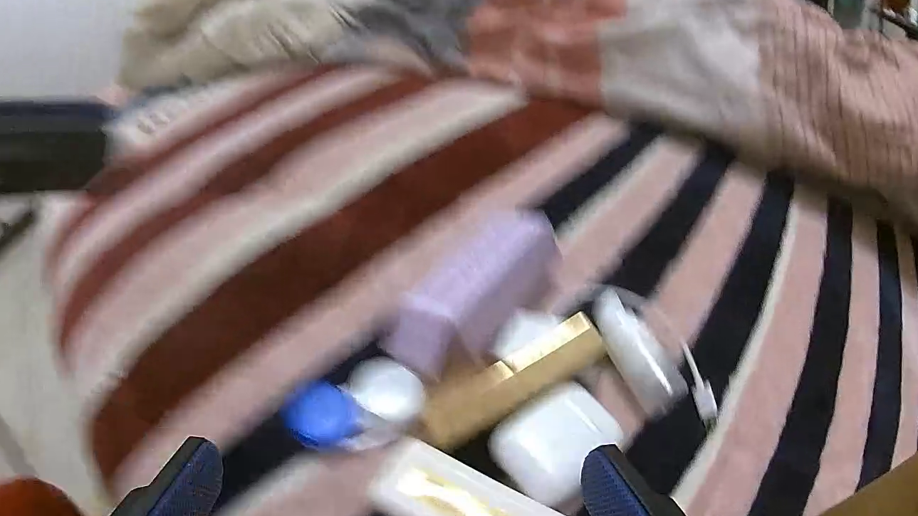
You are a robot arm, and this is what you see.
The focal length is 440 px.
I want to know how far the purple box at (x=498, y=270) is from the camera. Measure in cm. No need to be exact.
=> 20cm
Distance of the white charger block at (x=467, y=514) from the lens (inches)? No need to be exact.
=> 6in
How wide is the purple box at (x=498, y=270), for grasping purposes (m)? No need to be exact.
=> 0.04m
